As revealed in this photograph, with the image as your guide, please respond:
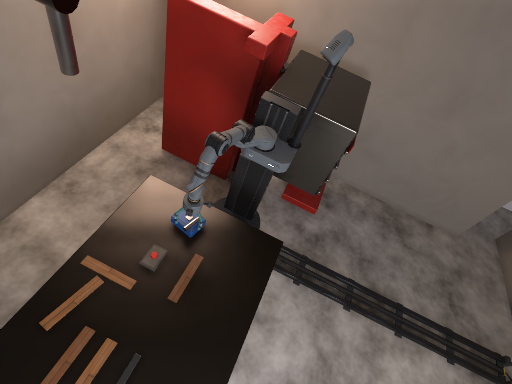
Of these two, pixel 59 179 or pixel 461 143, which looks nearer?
pixel 59 179

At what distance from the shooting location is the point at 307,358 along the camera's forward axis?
217.4 centimetres

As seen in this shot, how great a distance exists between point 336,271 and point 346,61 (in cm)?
184.3

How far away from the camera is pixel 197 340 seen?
140.2 centimetres

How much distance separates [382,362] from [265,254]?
140.3cm

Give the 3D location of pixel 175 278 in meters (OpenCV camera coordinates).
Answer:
(-0.415, 0.446, 1.553)

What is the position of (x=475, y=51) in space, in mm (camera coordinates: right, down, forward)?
(1624, -1040, 2230)

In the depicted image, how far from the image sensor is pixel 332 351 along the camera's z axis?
225.2 centimetres

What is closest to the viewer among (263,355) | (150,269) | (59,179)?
(150,269)

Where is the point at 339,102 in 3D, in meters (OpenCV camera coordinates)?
(0.585, -0.627, 2.113)

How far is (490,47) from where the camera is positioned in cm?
218.2

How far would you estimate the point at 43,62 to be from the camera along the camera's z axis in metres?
1.920

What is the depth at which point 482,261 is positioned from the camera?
10.738 ft

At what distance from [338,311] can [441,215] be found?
5.699 feet

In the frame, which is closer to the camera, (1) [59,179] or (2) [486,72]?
(2) [486,72]

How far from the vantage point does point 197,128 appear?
2671mm

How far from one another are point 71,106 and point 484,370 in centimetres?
388.6

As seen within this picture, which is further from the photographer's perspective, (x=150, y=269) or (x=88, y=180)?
(x=88, y=180)

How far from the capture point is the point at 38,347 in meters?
1.231

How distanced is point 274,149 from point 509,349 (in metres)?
2.852

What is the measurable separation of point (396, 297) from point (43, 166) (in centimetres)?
313.8

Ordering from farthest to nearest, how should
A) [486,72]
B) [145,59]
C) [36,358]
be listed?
[145,59] > [486,72] > [36,358]

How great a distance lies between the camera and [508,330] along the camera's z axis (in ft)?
9.178
